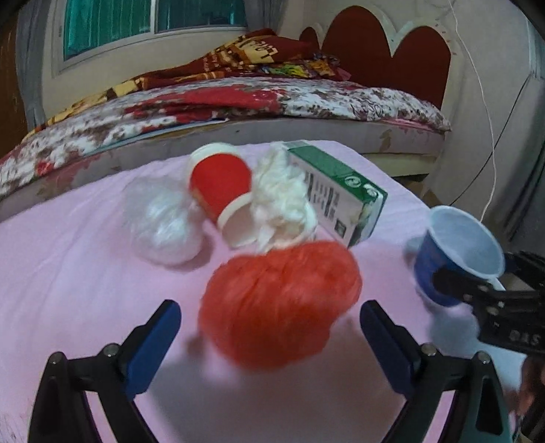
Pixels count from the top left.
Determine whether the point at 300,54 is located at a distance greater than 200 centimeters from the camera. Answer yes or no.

No

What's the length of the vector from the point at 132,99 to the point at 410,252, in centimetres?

77.8 centimeters

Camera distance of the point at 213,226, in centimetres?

21.5 centimeters

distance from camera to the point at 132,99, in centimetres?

52.7 centimeters

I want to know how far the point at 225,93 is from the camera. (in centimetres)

41.4 centimeters

